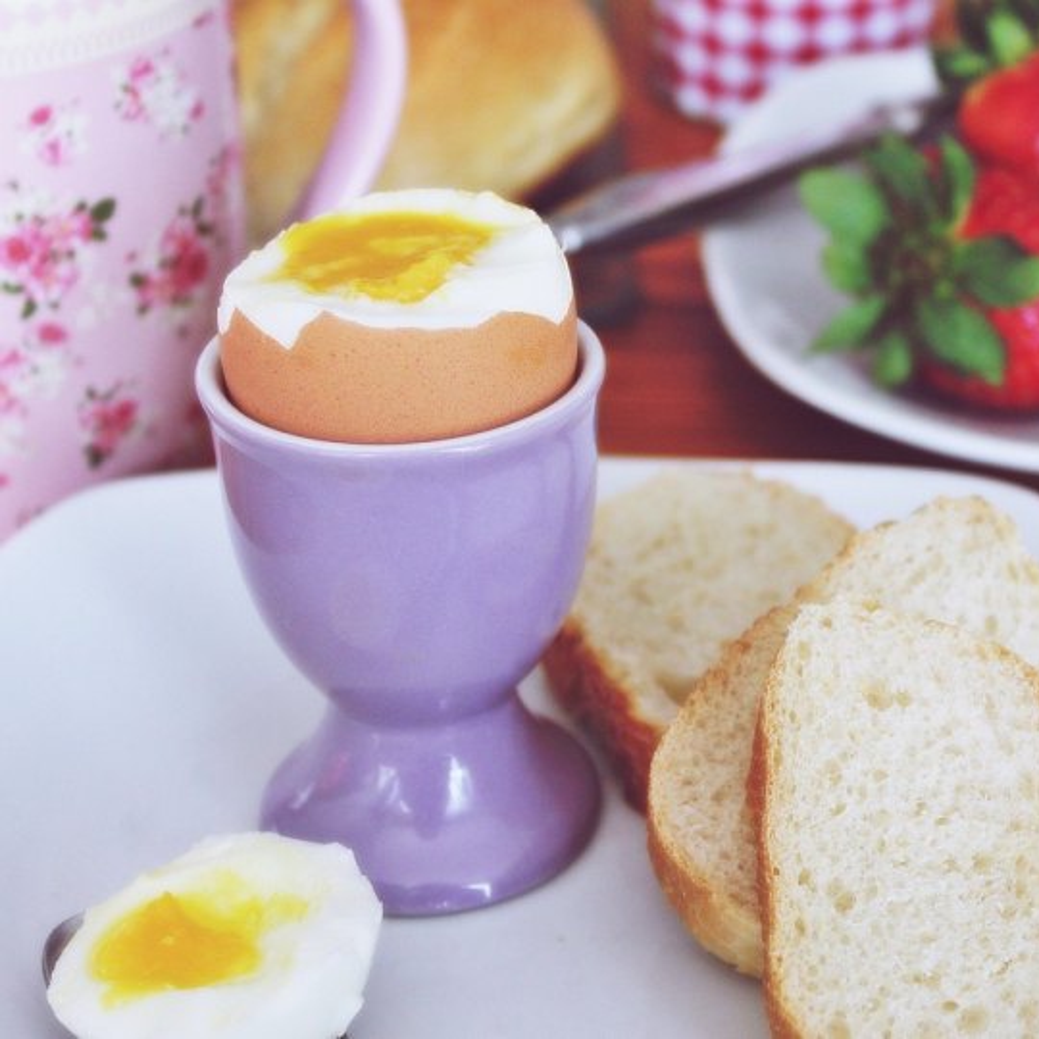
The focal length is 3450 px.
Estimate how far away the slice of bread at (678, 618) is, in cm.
50.0
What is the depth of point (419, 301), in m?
0.416
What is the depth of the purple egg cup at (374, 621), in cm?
43.5
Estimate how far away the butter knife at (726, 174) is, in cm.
62.4
